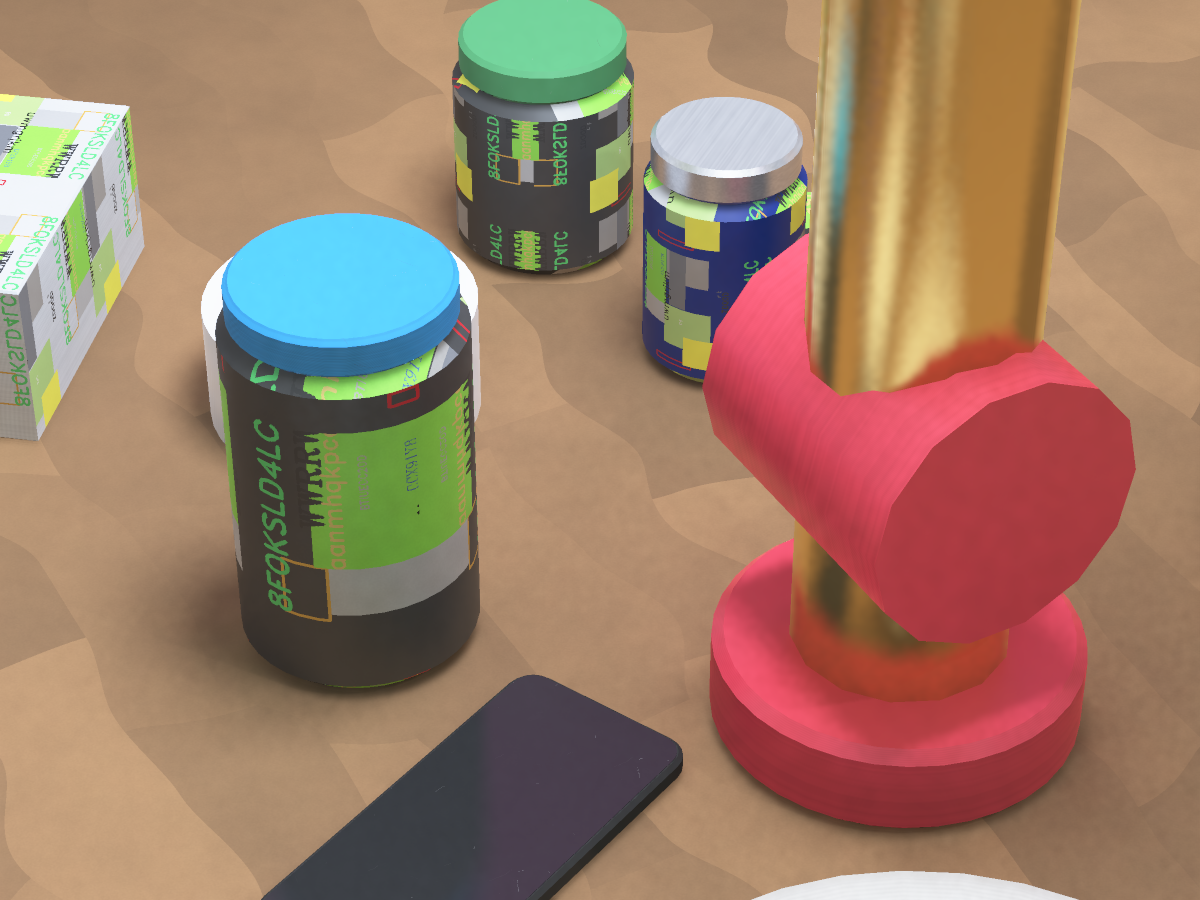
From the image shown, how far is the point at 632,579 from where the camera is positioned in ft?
3.62

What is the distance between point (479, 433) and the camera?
3.848 feet

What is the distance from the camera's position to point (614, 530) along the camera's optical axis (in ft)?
3.69

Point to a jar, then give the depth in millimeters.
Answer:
[543,134], 1213 millimeters

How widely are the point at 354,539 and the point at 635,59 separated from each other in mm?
457

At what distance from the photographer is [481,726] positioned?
3.370 ft

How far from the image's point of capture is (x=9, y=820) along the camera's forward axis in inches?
39.49

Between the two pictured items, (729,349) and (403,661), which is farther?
(403,661)

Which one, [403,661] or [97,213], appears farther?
[97,213]

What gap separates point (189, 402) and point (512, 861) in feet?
0.96

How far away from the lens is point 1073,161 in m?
1.33

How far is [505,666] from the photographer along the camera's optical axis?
1064mm

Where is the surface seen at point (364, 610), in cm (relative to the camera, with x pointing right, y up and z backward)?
(-7.9, -5.4, -102.7)

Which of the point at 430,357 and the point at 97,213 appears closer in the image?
the point at 430,357

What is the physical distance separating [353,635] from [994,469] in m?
0.24

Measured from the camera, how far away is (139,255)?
50.02 inches

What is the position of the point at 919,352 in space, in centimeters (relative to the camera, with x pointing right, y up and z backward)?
(9.6, 2.9, -91.4)

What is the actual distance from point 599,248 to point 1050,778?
1.128ft
